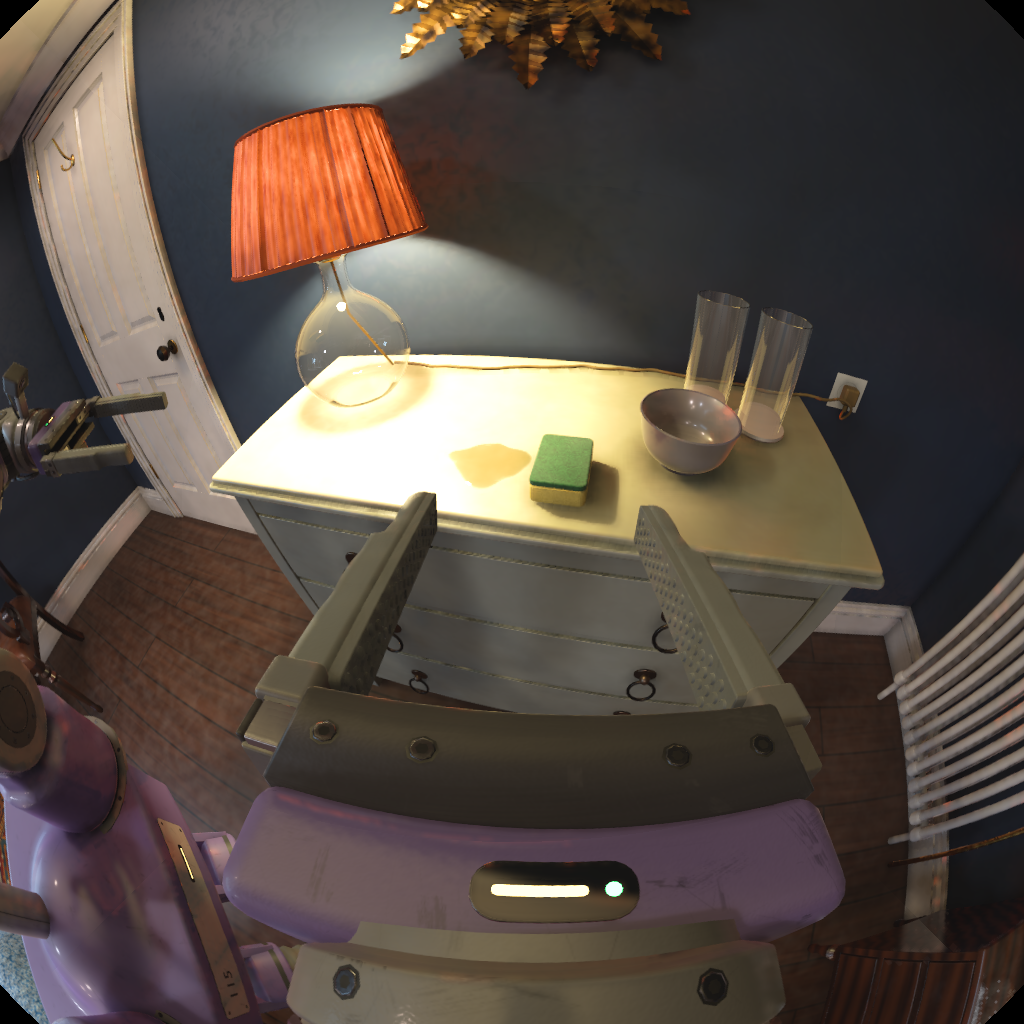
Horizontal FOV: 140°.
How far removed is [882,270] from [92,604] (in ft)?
9.968

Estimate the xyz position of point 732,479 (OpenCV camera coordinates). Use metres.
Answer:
(0.287, -0.042, 0.494)

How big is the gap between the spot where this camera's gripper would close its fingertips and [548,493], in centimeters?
30.1

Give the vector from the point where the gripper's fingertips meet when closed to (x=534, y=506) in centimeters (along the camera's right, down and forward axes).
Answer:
(1.5, -0.8, 30.9)

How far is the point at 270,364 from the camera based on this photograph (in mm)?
939

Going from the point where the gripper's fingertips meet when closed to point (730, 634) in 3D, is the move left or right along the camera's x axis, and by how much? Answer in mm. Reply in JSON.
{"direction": "right", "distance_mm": 43}

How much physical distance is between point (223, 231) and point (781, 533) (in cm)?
124.3

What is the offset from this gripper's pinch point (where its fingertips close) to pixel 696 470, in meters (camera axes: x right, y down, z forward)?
(0.209, -0.052, 0.298)

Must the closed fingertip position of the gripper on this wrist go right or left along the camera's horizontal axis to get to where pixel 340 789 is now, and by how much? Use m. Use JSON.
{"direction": "left", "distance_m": 0.033}

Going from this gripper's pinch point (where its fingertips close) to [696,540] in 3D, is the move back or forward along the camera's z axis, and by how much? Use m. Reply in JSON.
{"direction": "forward", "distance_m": 0.259}

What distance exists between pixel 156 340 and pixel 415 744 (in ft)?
5.167

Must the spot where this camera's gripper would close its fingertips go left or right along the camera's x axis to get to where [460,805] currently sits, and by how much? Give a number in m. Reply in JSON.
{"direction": "left", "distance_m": 0.017}

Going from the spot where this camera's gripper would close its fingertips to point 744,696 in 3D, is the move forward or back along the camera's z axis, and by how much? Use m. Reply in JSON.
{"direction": "back", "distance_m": 0.095}

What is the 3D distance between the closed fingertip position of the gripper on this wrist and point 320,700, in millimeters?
121

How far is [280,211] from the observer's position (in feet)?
1.198

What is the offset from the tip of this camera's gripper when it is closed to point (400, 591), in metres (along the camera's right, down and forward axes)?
(-0.043, 0.021, -0.049)

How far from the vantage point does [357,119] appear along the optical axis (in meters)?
0.342

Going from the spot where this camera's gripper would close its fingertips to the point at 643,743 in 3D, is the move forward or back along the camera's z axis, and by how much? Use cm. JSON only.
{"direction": "back", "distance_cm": 11.4}

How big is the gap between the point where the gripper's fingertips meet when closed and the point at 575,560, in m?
0.345

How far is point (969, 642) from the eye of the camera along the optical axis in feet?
1.856
